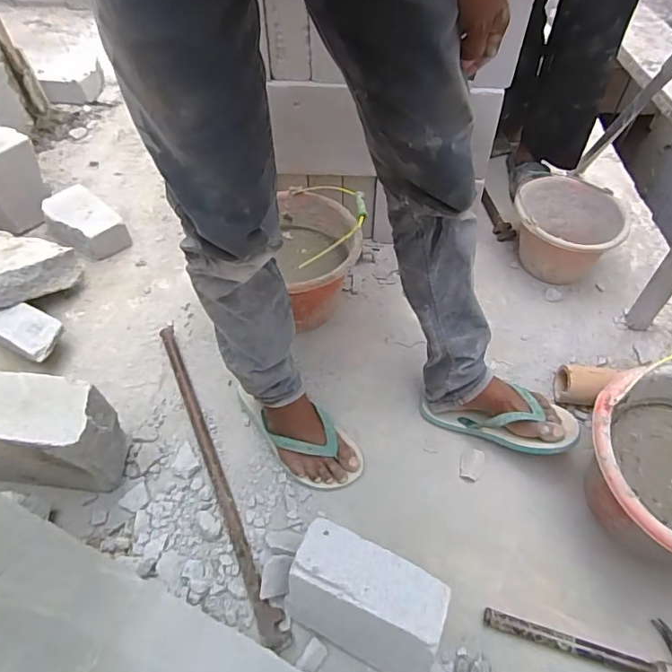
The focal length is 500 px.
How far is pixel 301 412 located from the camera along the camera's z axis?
0.868m

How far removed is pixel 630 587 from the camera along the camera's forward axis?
0.746 meters

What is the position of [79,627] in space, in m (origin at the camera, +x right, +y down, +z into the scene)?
(-0.257, 0.292, 0.565)

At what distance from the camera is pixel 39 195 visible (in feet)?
3.872

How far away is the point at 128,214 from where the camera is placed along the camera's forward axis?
124.2 cm

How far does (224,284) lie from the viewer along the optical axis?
0.633 metres

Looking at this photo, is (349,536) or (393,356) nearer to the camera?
(349,536)

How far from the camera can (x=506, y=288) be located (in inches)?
43.27

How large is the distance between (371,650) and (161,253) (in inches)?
34.85

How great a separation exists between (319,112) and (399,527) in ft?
2.442

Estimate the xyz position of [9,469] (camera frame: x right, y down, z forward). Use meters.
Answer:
(-0.500, 0.200, 0.842)

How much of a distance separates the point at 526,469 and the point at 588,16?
3.021 ft

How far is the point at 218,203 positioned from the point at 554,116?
3.134 feet

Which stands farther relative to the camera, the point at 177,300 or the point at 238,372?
the point at 177,300

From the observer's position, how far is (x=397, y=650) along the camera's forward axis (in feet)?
2.119

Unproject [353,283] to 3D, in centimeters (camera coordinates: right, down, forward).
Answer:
(4.5, -12.1, 111.0)

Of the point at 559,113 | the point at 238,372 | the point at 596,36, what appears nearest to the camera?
the point at 238,372

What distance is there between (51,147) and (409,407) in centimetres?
123.9

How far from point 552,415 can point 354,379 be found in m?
0.363

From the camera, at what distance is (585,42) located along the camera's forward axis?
97.6 cm

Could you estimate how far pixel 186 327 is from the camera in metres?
1.048

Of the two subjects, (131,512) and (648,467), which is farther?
(131,512)

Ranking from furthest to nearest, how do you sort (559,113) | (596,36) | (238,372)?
1. (559,113)
2. (596,36)
3. (238,372)
